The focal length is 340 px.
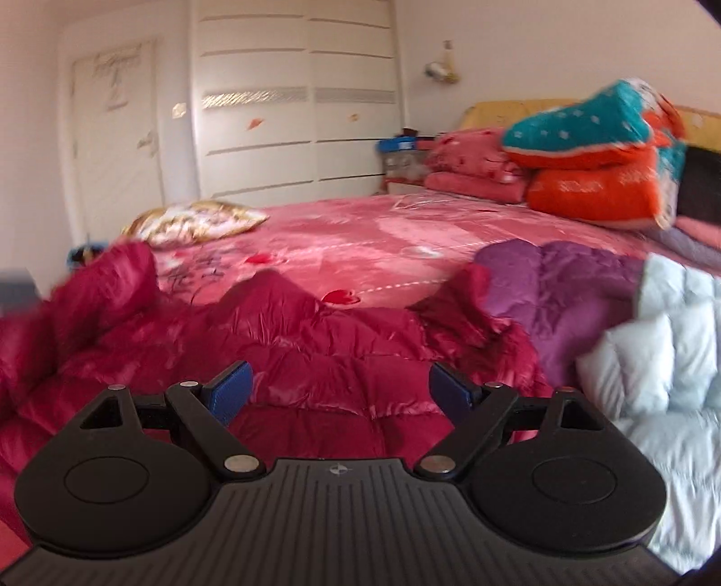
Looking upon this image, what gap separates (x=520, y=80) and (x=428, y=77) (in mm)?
817

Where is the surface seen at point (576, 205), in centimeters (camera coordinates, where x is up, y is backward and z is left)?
(28.8, -89.6, -72.0)

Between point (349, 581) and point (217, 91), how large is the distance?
237.3 cm

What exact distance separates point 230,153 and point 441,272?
1918 millimetres

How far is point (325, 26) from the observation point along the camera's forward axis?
1.87 m

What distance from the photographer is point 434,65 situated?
1788 millimetres

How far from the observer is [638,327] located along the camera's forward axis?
0.22m

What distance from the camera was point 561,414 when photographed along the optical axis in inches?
2.77

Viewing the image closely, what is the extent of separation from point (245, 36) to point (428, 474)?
2.51 meters

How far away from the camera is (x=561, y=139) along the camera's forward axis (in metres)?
0.84

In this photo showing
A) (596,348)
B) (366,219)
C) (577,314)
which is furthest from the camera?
(366,219)

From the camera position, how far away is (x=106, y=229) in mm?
2047

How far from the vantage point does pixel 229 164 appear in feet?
6.53

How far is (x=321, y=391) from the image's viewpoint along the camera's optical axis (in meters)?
0.23

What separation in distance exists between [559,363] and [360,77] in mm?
2537

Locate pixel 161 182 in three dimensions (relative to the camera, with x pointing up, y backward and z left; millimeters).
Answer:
(843, -2146, 1480)

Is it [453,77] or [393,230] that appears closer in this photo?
[393,230]

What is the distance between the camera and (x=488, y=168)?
121.3cm

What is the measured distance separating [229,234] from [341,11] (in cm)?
223.9

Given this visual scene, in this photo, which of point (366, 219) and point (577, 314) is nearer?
point (577, 314)

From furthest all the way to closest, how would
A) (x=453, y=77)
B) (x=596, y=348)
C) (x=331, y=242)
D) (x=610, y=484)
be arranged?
(x=453, y=77) > (x=331, y=242) > (x=596, y=348) > (x=610, y=484)

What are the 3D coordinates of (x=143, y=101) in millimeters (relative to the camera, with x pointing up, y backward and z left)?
(1451, -1844, 1609)

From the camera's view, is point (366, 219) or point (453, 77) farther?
point (453, 77)
